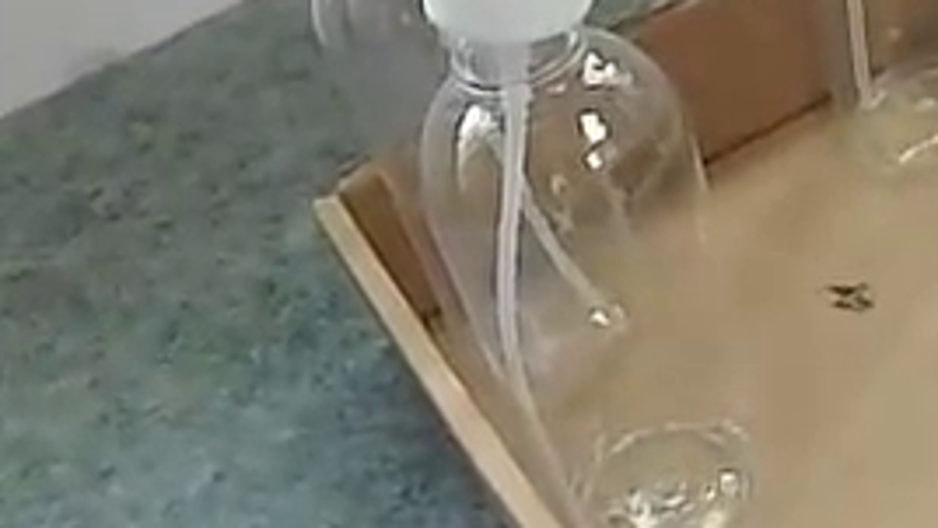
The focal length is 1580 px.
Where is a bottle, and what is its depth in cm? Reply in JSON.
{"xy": [561, 180], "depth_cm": 22.6}
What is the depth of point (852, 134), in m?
0.34
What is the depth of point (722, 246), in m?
0.33
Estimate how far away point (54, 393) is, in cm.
36.1
